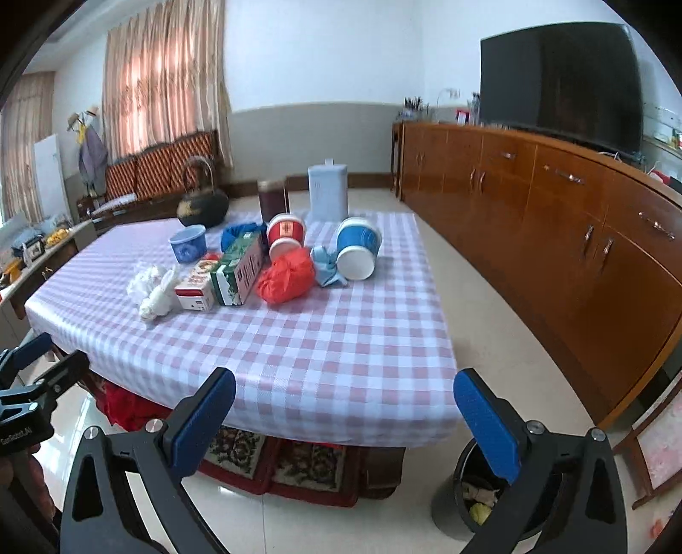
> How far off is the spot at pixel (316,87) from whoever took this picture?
79.6 in
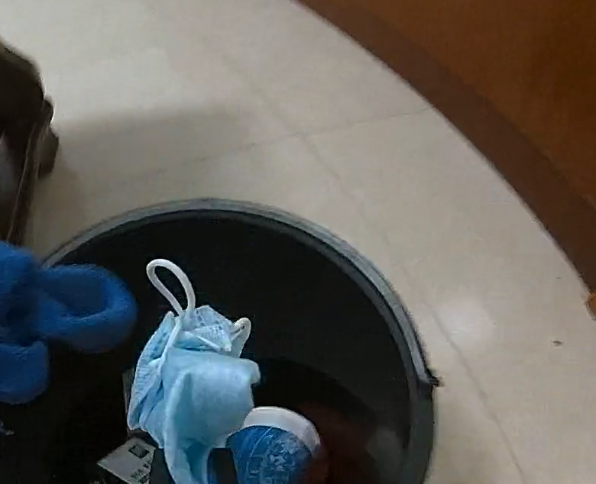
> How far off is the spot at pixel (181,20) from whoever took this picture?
39.3 in
